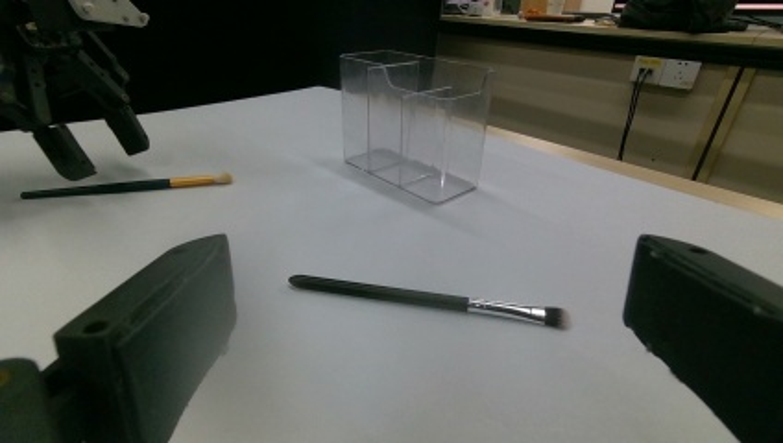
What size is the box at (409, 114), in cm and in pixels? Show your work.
Real size ≈ 11.9 cm
Edge pixels: (400, 186), (418, 56)
Size in pixels = √((418 - 400)² + (186 - 56)²) = 131 px
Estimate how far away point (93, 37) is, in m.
0.317
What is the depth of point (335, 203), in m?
0.322
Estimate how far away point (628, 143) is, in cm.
136.2
